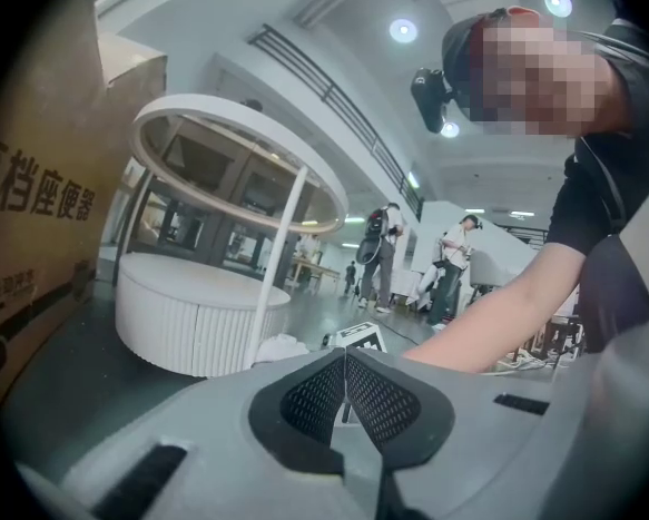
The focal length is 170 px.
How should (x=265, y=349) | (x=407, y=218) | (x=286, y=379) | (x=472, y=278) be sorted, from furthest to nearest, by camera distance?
1. (x=407, y=218)
2. (x=472, y=278)
3. (x=265, y=349)
4. (x=286, y=379)

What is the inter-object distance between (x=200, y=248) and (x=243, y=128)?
2.127 feet

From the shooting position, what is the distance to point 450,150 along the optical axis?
3.896m

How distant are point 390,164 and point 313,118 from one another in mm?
2478

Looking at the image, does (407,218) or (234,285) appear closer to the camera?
(234,285)

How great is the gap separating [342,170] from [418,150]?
3.040m

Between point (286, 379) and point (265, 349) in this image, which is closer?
point (286, 379)

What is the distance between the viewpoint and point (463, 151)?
3.701 meters

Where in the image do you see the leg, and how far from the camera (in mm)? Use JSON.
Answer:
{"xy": [275, 263], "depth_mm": 223}

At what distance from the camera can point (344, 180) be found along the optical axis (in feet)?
12.460

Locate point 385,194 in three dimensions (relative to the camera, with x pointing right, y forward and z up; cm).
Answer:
(134.8, 348.5, 148.3)

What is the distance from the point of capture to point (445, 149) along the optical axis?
154.82 inches

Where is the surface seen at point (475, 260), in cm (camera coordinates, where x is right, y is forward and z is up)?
(115.8, 101.0, 0.8)

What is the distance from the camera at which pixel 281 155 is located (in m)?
0.229

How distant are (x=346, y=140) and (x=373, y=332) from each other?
3.209 metres

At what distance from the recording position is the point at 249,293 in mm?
378

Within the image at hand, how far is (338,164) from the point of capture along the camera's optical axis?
323.3cm

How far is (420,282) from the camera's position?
6.996 ft
